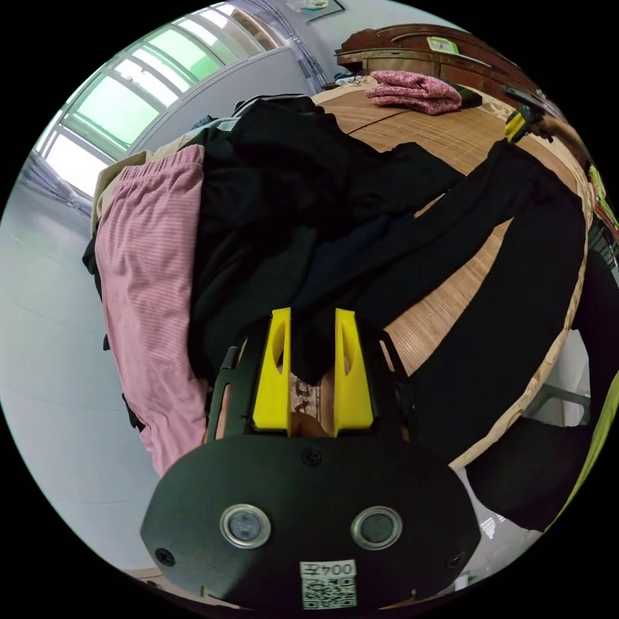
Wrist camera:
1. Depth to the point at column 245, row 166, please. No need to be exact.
24 cm.
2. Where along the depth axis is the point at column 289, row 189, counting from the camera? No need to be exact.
29 cm.
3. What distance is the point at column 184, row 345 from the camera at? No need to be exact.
29 cm.
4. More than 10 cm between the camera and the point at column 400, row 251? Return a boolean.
True
